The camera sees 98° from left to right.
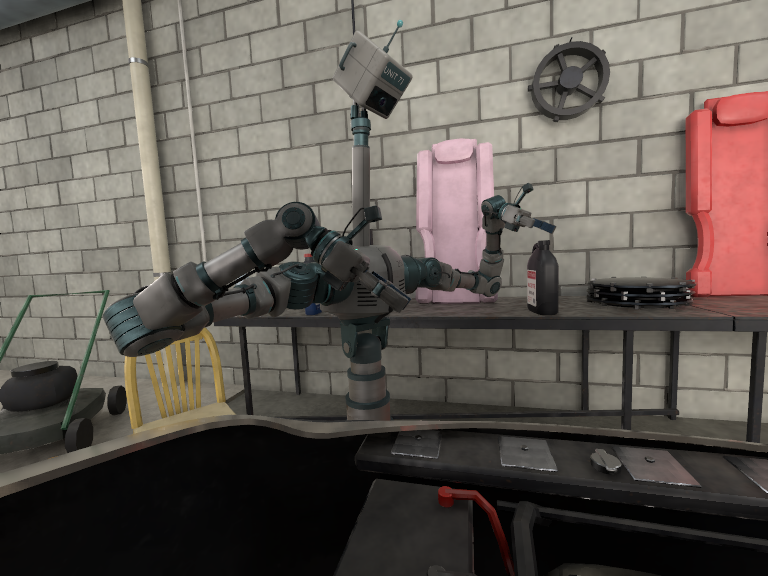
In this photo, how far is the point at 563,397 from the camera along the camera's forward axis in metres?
1.97

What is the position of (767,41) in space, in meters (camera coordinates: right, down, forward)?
(1.806, -1.161, 1.575)

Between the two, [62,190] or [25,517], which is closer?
[25,517]

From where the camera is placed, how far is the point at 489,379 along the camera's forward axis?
2069 millimetres

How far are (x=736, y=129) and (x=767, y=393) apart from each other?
1.34 metres

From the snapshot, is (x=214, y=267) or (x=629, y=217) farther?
(x=629, y=217)

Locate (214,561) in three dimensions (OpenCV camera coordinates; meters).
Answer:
(-0.351, 0.567, 0.693)

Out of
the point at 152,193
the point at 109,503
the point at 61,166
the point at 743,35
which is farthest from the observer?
the point at 61,166

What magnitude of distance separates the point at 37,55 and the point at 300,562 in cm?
409.6

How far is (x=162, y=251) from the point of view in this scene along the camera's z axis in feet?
8.14

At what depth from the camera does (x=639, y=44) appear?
5.581 feet

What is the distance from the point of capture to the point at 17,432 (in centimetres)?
157.8

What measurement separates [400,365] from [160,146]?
7.844ft

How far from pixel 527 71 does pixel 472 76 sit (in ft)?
0.96

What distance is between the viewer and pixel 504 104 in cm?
188.6

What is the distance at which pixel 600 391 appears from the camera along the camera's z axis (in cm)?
192.0

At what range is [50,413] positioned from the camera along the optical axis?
1.72 m

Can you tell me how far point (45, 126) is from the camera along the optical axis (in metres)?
2.77

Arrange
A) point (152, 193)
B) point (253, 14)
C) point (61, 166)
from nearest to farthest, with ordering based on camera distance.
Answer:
1. point (253, 14)
2. point (152, 193)
3. point (61, 166)

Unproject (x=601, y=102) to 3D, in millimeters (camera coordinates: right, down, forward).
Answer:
(1129, -963, 1735)

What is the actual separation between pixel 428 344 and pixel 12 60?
409.7 centimetres

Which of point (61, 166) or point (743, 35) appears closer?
point (743, 35)

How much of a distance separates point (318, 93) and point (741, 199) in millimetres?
2351
